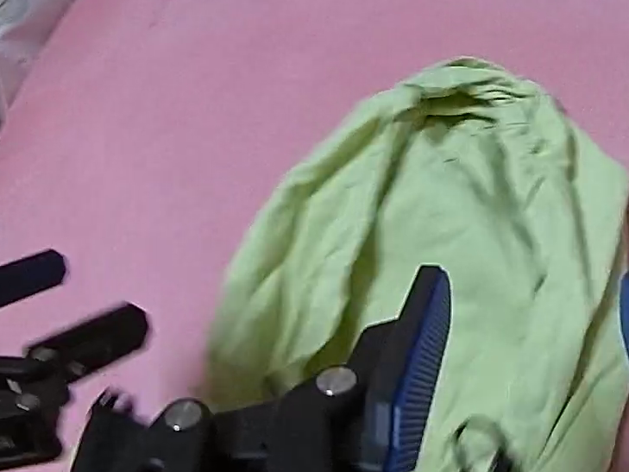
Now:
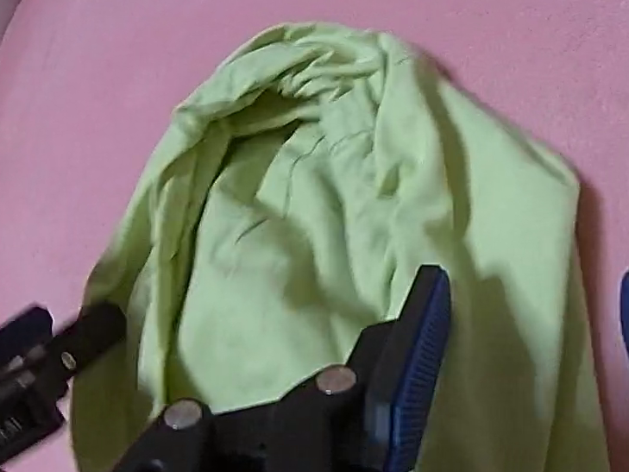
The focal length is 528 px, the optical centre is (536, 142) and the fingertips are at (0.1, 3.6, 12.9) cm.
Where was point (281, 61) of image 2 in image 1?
[474, 76]
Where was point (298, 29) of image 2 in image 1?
[478, 63]
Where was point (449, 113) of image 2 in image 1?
[569, 124]
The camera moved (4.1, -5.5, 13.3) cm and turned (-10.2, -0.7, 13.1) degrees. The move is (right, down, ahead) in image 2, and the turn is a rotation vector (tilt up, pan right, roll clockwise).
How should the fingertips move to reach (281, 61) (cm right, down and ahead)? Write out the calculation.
Match in image 1: (474, 76)
Lens distortion: too large to triangulate
Estimated depth ≈ 16.8 cm
Right of the camera ≈ -8.9 cm
Down from the camera ≈ -2.8 cm
From the fingertips = (right, down, depth) - fingertips = (-8.9, -2.8, 16.8) - (0.1, 3.6, 12.9) = (-9.0, -6.4, 3.9) cm
Is that point where the fingertips would close? no
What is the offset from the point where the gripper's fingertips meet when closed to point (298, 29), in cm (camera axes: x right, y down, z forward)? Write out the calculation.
Match in image 1: (478, 63)
Lens distortion: too large to triangulate
Estimated depth ≈ 18.3 cm
Right of the camera ≈ -9.1 cm
Down from the camera ≈ -4.3 cm
From the fingertips = (right, down, depth) - fingertips = (-9.1, -4.3, 18.3) - (0.1, 3.6, 12.9) = (-9.2, -7.9, 5.4) cm
Is that point where the fingertips would close? no
